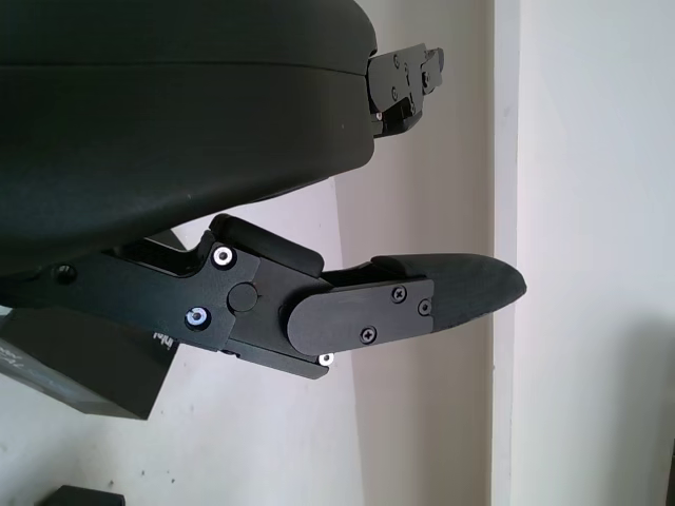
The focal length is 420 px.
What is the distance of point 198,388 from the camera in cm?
26.2

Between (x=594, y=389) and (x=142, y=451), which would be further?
(x=594, y=389)

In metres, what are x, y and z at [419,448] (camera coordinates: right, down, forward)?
(0.108, 0.262, 0.542)

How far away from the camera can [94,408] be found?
179 millimetres

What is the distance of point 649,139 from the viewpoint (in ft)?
1.34

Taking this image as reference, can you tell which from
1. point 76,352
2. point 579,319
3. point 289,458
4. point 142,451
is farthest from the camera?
point 579,319

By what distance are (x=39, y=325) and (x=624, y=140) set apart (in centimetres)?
49.5

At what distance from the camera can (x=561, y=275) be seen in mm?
464

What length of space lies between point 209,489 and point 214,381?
69mm

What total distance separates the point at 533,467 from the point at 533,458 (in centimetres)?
1.6

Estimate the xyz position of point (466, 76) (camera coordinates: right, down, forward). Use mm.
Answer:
(124, -166, 395)

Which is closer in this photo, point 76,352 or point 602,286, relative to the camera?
point 76,352

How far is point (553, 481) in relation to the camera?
55.5 centimetres

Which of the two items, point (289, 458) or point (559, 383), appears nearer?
point (289, 458)

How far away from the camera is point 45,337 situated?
5.66 inches

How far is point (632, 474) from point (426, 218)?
1.450 ft

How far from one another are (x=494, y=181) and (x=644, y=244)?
0.20 m

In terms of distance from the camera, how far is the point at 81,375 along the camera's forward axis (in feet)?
0.51

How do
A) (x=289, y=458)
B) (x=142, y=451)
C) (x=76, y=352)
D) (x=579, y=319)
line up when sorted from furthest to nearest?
(x=579, y=319) → (x=289, y=458) → (x=142, y=451) → (x=76, y=352)

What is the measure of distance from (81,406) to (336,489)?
0.37 metres

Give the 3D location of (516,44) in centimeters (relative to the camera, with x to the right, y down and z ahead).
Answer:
(15.1, -17.3, 34.6)

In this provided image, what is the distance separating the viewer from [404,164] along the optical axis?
17.29 inches

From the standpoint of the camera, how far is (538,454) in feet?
1.79
